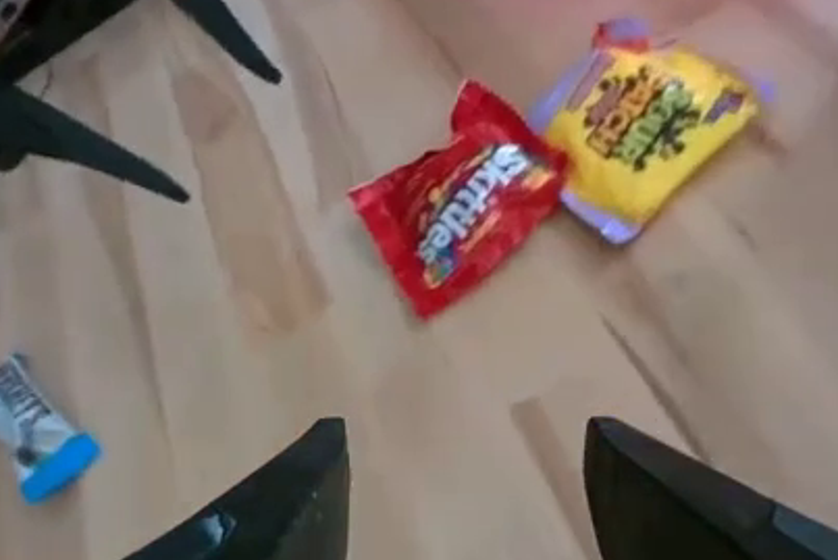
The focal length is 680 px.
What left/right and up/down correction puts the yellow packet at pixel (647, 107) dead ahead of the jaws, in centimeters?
I'd say 7.3 centimetres to the right and 4.9 centimetres up.
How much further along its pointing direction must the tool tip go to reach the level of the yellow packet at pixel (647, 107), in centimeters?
Estimated 16.7 centimetres.
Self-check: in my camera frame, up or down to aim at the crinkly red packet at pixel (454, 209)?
Head up to aim at the crinkly red packet at pixel (454, 209).
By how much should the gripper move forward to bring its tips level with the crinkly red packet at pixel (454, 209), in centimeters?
Roughly 16.7 centimetres.
